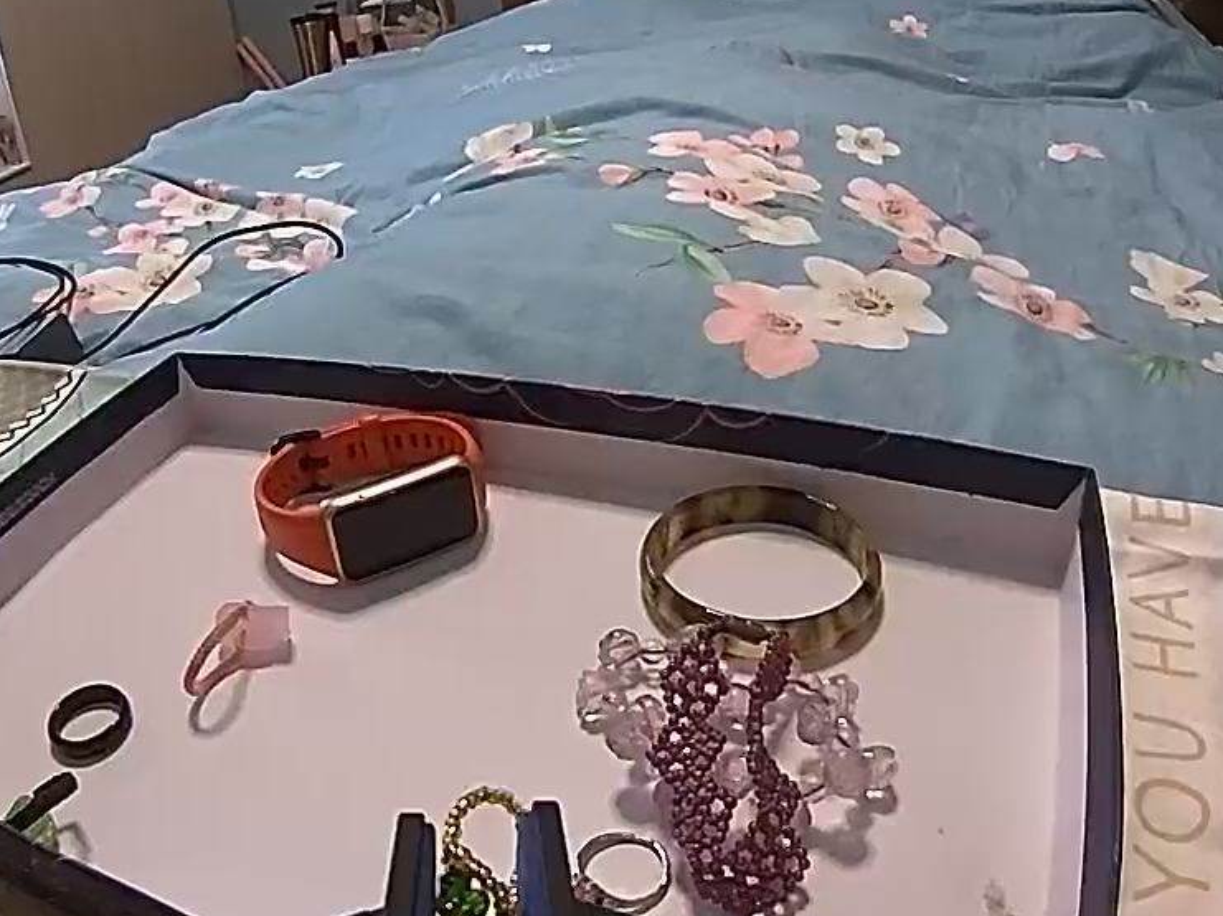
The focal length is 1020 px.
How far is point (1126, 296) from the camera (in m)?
0.594
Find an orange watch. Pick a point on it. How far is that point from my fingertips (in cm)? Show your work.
Where the fingertips would meet: at (476, 874), depth ≈ 12.9 cm
Orange watch: at (357, 499), depth ≈ 26.3 cm
Ahead = object depth - fingertip depth = 26.3 - 12.9 = 13.4 cm
Right of the fingertips ≈ -3.0 cm
Down from the fingertips ≈ -6.1 cm
Total distance = √(ahead² + right² + down²) = √(13.4² + (-3.0)² + (-6.1)²) = 15.0 cm
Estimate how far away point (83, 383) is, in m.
0.404
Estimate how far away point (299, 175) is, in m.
1.032
